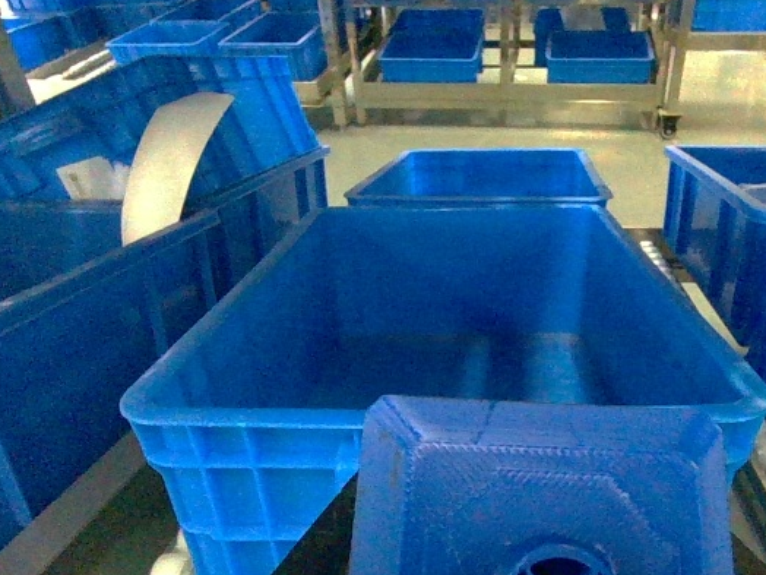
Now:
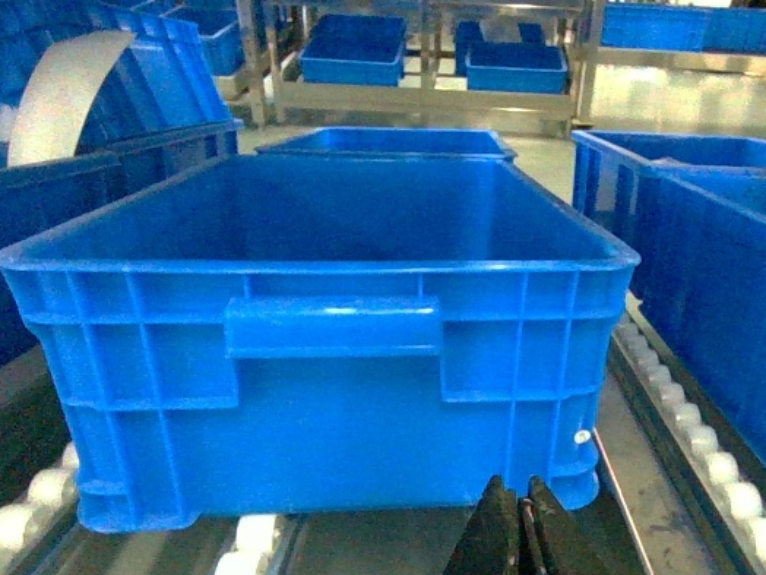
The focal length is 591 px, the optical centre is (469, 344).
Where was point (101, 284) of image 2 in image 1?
[218, 433]
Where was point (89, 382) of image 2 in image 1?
[206, 513]
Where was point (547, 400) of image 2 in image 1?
hidden
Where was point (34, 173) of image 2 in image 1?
[146, 248]
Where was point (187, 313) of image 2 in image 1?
[299, 458]
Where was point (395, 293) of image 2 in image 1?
hidden
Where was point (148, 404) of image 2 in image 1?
[260, 534]
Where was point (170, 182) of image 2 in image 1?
[269, 261]
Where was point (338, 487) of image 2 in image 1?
out of view
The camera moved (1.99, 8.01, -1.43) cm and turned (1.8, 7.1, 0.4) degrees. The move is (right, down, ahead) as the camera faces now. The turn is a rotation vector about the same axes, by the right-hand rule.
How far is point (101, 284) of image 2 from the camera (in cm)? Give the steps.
Match in image 1: (218, 433)
Lens distortion: small
Without the rotation = (218, 433) rotated by (-1.8, -7.1, -0.4) degrees = (125, 461)
Shift in y = 461 - 284 = 177 px
Pixels from centre = 461 - 344 = 117 px
Depth = (focal length × move down - pixels from centre × move ahead) / shift = (591 × 8.01 - 117 × (-1.43)) / 177 = (4733.91 - (-167.31)) / 177 = 4901.22 / 177 = 27.7 cm
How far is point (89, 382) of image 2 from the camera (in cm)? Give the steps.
Match in image 1: (206, 513)
Lens distortion: small
Without the rotation = (206, 513) rotated by (-1.8, -7.1, -0.4) degrees = (111, 548)
Shift in y = 548 - 382 = 166 px
Pixels from centre = 548 - 344 = 204 px
Depth = (focal length × move down - pixels from centre × move ahead) / shift = (591 × 8.01 - 204 × (-1.43)) / 166 = (4733.91 - (-291.72)) / 166 = 5025.63 / 166 = 30.3 cm
